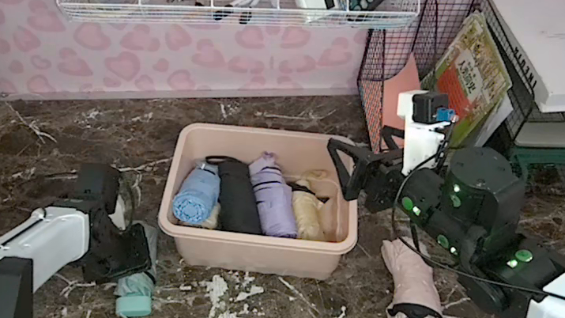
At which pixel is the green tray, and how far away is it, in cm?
(521, 156), 99.3 cm
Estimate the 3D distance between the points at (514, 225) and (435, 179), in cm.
9.8
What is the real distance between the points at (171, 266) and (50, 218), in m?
0.362
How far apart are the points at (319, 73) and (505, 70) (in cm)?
38.1
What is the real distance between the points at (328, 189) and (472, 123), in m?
0.269
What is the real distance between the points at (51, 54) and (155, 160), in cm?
31.2
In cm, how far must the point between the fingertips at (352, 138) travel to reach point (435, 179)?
12.9
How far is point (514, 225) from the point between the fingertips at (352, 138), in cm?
22.7
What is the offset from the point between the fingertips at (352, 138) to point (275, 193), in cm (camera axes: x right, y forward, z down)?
-8.7, 20.2, 8.6
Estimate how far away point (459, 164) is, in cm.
57.5
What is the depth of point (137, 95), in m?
1.251
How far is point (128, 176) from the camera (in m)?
1.105
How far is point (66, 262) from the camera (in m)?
0.661
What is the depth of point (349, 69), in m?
1.226
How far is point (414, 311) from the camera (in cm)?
87.4
